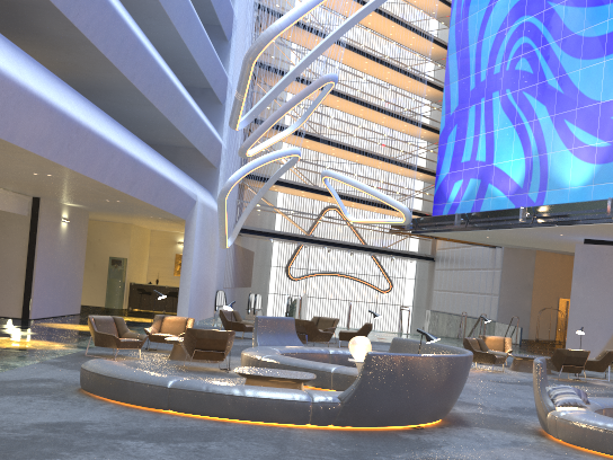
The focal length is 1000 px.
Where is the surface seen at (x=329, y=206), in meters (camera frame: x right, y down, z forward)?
(1.39, -1.37, 60.16)

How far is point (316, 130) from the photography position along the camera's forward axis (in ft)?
166

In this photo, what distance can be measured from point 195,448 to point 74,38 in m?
15.0

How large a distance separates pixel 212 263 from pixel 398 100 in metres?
22.1

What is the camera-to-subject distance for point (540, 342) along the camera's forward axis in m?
45.3

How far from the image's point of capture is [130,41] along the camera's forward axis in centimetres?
2168

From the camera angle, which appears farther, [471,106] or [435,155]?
[435,155]

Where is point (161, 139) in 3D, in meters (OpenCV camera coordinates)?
(-5.59, -3.49, 38.82)

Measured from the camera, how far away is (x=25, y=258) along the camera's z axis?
2801 cm

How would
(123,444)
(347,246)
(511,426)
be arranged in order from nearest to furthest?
(123,444)
(511,426)
(347,246)

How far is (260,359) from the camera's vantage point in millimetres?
17429

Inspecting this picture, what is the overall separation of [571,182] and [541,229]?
7.34 ft

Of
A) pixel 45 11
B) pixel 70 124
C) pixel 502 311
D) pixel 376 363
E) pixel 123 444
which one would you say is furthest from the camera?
pixel 502 311

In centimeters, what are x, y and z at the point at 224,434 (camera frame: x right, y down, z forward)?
(-90, 226, 1094)

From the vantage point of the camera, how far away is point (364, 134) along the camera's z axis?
54.4 meters

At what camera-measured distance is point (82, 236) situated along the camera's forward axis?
108ft

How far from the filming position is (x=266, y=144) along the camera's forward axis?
32.6 m

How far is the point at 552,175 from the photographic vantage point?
109 feet

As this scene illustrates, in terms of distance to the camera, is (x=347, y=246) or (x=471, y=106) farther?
(x=347, y=246)

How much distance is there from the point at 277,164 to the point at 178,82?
752 inches

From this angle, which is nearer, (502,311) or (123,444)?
(123,444)

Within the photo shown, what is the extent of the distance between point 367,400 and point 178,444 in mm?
2903

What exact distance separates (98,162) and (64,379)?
21.7 feet
